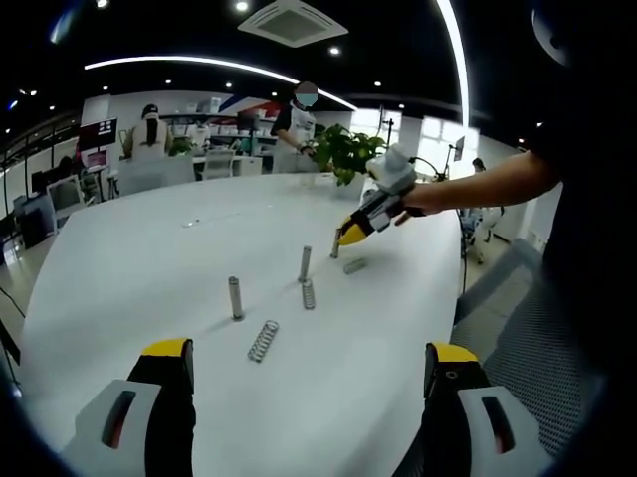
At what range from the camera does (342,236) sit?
378 millimetres

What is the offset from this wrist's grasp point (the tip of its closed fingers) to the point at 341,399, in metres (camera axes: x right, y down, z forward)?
(0.020, 0.082, 0.039)

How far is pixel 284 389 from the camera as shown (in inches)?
6.29

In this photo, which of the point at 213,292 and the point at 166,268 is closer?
the point at 213,292

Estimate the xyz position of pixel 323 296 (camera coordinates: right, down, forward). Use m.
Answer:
(0.011, 0.072, 0.294)

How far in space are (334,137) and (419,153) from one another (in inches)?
183.46

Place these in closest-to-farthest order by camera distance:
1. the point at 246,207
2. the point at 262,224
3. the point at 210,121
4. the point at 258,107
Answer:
the point at 262,224 → the point at 246,207 → the point at 210,121 → the point at 258,107

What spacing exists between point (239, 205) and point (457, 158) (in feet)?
11.176

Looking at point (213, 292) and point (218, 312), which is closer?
point (218, 312)

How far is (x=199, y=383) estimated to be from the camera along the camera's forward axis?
144 mm

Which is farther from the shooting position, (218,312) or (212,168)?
(212,168)

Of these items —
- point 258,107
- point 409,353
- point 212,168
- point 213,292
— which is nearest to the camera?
point 409,353

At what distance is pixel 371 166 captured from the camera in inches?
13.19

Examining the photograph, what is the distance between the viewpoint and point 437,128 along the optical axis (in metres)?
3.885

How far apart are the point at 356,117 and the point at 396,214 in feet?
19.225

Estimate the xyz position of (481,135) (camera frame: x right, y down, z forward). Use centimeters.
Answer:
(377.3, -253.0, 318.0)

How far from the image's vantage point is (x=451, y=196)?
0.964ft

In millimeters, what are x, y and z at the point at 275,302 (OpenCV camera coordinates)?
(-54, 75, 269)

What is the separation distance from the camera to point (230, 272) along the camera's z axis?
31.3 centimetres

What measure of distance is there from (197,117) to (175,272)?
498.3cm

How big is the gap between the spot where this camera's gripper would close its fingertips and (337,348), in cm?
11.3

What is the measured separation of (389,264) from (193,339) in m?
0.361

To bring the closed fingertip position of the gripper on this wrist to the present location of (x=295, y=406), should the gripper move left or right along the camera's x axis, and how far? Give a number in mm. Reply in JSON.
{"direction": "left", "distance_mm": 22}

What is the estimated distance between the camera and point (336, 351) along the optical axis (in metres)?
0.209

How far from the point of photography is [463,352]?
78mm

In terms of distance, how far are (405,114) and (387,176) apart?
5.470 m

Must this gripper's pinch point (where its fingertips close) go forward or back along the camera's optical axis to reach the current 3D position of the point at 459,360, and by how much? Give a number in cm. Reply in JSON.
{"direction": "back", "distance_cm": 4.3}
